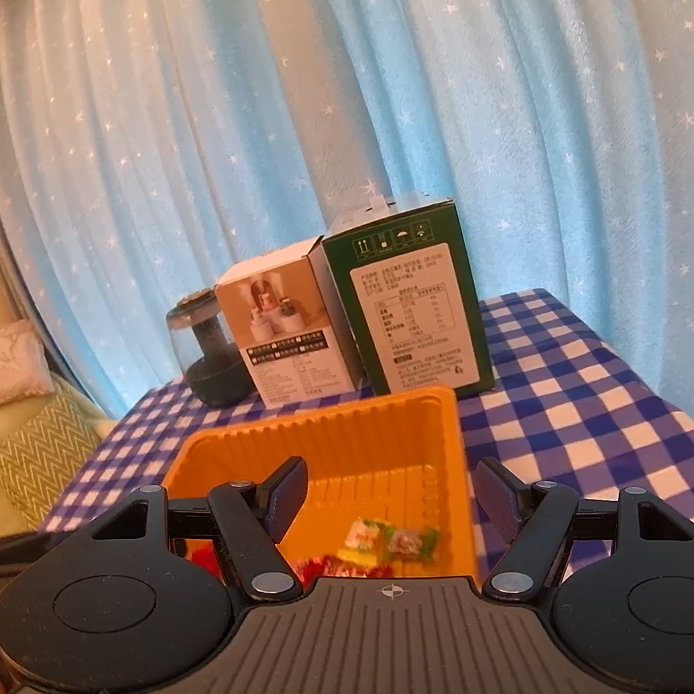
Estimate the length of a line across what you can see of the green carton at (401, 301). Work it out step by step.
Physical size ~ 12.5 cm
Edges: (346, 315), (474, 283)
Apparent size = sqrt((474 - 346)**2 + (315 - 283)**2) = 132 px
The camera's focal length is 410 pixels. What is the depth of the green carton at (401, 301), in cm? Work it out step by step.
Distance = focal length * physical size / apparent size = 410 * 12.5 / 132 = 38.8 cm
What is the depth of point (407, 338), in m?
0.40
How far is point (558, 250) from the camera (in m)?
0.62
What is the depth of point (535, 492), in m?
0.09
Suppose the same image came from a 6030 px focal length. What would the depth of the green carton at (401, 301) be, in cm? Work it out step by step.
Distance = focal length * physical size / apparent size = 6030 * 12.5 / 132 = 571.0 cm
